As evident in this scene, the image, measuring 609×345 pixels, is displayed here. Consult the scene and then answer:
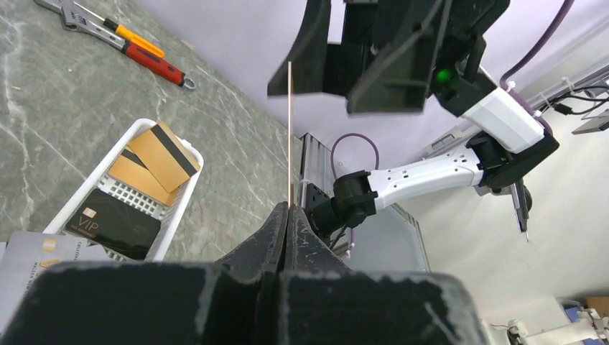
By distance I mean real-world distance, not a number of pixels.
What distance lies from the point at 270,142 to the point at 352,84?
41.8 centimetres

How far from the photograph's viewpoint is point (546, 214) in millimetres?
1328

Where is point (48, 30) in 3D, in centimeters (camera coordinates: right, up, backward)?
(-36.0, 20.3, -43.3)

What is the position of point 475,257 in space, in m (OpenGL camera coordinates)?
(0.885, -0.428, -1.584)

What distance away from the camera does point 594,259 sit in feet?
5.22

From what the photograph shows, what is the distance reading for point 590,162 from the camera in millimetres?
1104

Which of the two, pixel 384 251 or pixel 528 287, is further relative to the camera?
pixel 528 287

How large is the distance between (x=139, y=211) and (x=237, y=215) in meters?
0.16

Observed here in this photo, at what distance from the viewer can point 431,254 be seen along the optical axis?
5.039 ft

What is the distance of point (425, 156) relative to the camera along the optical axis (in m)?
0.88

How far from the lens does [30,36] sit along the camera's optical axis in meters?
0.41

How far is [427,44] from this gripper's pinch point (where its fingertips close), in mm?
179

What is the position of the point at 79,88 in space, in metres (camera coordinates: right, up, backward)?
(-0.309, 0.118, -0.422)

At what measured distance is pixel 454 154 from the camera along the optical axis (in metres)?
0.54

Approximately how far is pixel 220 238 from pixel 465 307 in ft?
1.52

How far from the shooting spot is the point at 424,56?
241 millimetres

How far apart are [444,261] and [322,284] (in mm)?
1776

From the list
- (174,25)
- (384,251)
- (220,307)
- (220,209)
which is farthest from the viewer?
(384,251)

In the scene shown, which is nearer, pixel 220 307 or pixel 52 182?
pixel 220 307

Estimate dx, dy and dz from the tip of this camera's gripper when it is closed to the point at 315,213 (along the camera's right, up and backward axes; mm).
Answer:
(30, -62, -487)

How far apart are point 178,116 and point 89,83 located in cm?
13.4

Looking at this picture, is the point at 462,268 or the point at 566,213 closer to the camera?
the point at 566,213

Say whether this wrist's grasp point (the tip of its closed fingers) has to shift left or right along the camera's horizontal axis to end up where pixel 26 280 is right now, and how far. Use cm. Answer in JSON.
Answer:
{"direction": "left", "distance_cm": 21.8}

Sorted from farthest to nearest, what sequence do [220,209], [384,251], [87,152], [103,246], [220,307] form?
[384,251]
[220,209]
[87,152]
[103,246]
[220,307]

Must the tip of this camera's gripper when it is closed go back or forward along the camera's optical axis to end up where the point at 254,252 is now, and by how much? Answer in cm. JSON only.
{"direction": "back", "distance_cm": 6.3}

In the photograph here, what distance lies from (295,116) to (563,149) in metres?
0.96

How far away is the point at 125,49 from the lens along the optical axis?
0.51m
